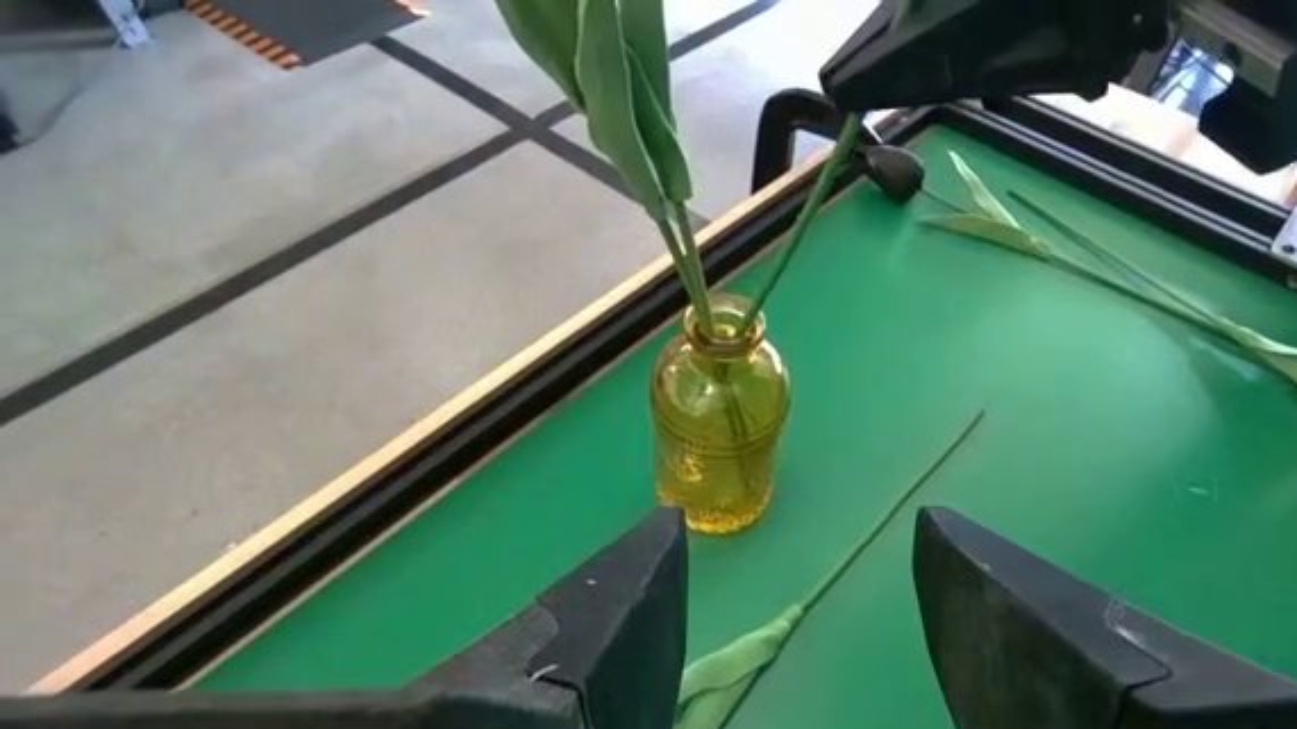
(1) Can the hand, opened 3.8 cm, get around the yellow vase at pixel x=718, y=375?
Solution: no
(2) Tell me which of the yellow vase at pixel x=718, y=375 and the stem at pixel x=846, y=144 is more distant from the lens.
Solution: yellow vase
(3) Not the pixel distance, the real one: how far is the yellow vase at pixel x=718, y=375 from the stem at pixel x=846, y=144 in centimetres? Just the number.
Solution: 10.8
